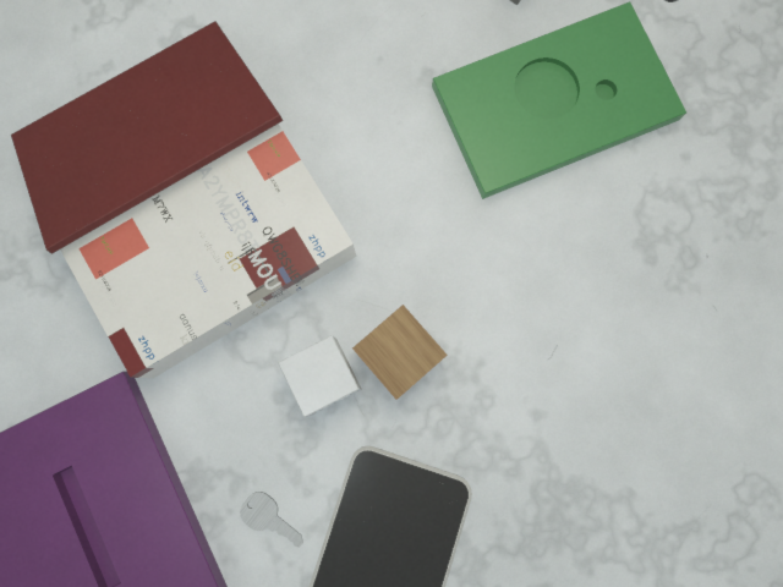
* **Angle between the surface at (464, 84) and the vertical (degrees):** 90°
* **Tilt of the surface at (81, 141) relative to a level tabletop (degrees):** 23°
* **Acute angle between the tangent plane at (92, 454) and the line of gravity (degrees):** 90°
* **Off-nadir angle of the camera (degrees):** 9°
